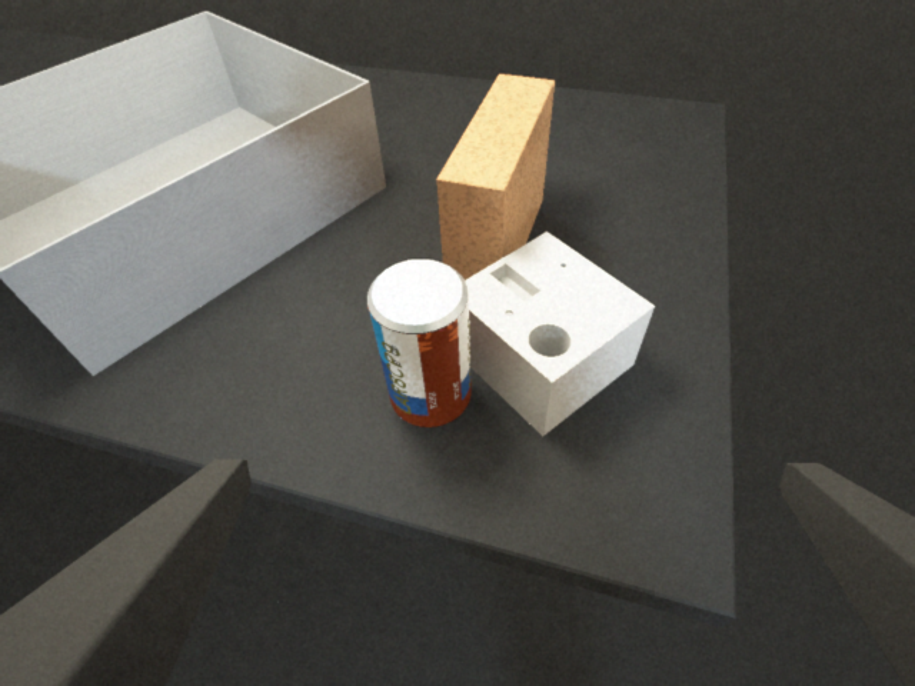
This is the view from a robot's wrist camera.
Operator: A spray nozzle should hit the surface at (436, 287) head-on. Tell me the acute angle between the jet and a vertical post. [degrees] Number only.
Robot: 0
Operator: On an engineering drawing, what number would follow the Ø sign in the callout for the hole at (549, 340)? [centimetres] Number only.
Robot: 3.0
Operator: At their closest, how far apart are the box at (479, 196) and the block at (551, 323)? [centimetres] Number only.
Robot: 0.5
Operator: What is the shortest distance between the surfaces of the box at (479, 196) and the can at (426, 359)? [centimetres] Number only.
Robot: 7.1
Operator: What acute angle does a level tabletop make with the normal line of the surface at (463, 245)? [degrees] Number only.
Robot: 0
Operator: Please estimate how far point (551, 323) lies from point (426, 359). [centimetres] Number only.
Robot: 10.0
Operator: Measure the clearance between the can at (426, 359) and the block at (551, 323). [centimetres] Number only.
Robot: 1.0
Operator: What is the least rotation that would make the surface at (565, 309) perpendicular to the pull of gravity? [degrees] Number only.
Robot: 0
